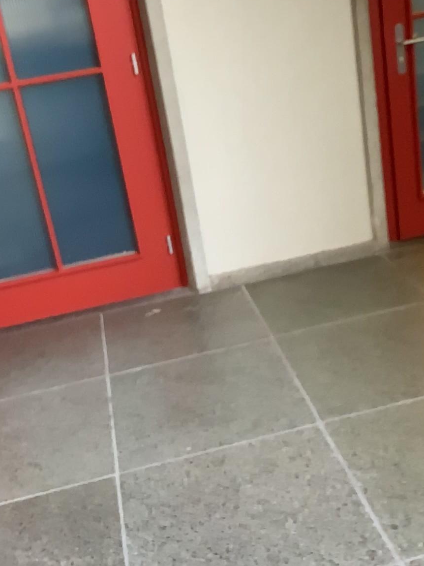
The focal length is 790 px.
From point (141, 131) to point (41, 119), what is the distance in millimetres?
445

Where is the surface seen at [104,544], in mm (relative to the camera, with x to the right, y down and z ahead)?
(-303, 736, 2298)

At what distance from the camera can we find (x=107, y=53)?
3.47 meters

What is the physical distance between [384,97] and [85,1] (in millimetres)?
1441

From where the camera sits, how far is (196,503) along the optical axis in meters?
2.39

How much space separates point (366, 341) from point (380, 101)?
125 cm

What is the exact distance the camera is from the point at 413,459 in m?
2.41

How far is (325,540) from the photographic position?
217 cm

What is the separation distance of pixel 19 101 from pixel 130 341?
1156mm

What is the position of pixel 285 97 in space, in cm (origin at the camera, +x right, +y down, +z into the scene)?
(34, -85, 362)

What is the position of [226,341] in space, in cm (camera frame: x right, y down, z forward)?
(6, 24, 332)

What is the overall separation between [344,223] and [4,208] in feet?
5.30

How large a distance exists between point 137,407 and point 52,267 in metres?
1.10

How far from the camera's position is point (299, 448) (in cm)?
257

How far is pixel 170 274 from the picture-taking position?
12.8ft

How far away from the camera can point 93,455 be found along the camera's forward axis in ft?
8.90

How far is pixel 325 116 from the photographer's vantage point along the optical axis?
369 centimetres

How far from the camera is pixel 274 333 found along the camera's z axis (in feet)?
10.9
